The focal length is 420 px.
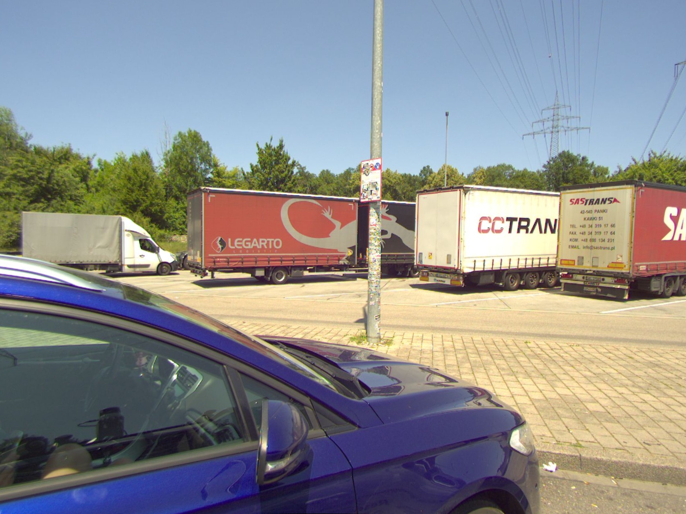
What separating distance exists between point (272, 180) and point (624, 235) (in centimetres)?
3489

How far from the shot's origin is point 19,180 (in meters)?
34.1

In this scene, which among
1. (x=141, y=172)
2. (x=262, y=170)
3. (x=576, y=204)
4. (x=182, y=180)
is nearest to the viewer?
(x=576, y=204)

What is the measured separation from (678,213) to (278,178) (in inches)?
1370

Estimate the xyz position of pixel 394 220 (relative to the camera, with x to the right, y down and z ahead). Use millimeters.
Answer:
(2713, -1872, 22671)

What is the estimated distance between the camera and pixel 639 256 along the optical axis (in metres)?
15.3

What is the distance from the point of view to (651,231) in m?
15.5

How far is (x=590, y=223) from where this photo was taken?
622 inches

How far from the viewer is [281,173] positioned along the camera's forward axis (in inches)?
1711

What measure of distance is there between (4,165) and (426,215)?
126ft

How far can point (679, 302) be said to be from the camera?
14.5 m

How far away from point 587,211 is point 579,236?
91 cm

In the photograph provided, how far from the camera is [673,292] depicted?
1713cm

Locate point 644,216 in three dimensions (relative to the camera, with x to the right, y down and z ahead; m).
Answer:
(10.48, -1.37, 15.37)

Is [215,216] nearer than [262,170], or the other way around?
[215,216]

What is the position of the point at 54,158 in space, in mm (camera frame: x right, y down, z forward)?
(-30356, -9964, 42759)

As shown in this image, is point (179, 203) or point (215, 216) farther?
point (179, 203)

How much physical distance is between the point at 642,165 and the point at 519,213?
30740 mm

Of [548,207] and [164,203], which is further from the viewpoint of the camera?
[164,203]

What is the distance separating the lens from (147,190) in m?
35.7

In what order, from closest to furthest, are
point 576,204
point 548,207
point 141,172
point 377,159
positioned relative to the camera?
point 377,159 → point 576,204 → point 548,207 → point 141,172

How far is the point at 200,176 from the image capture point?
1591 inches

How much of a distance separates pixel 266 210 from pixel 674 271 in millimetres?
16484
